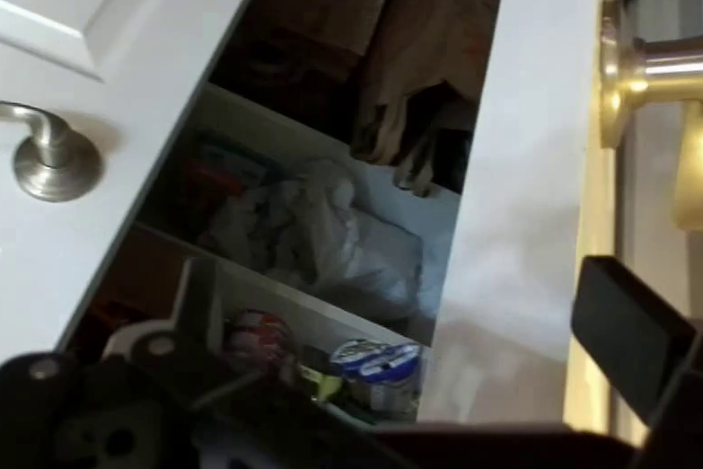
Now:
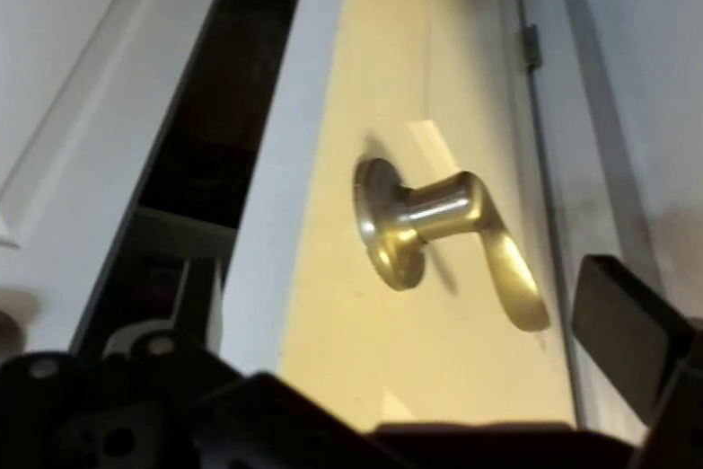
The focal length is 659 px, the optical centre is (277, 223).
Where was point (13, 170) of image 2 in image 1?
[103, 6]
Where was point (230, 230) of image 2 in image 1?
[284, 118]
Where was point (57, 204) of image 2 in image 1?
[142, 47]
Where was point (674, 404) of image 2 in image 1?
on the gripper
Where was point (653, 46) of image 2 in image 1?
out of view
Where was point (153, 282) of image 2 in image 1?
[199, 157]
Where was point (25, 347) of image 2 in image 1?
[104, 173]
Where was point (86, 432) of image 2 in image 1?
on the gripper
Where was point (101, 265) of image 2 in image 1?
[180, 112]
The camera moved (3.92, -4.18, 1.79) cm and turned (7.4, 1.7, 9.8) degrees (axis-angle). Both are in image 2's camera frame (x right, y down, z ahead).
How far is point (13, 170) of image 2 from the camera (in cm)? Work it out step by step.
In image 1: (103, 6)
Lens distortion: small
Without the rotation = (103, 6) rotated by (-7.4, -1.7, -9.8) degrees = (61, 128)
Parallax in x = 61 − 13 = 48 px
Pixels from centre = 61 − 277 = -216 px
Depth = (focal length × move right − pixels from centre × move ahead) / parallax = (659 × 3.92 − (-216) × 1.79) / 48 = (2583.28 − (-386.64)) / 48 = 2969.92 / 48 = 61.9 cm
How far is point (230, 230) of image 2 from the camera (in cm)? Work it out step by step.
In image 1: (284, 118)
Lens distortion: small
Without the rotation = (284, 118) rotated by (-7.4, -1.7, -9.8) degrees = (254, 206)
Parallax in x = 254 − 230 = 24 px
Pixels from centre = 254 − 277 = -23 px
Depth = (focal length × move right − pixels from centre × move ahead) / parallax = (659 × 3.92 − (-23) × 1.79) / 24 = (2583.28 − (-41.17)) / 24 = 2624.45 / 24 = 109.4 cm
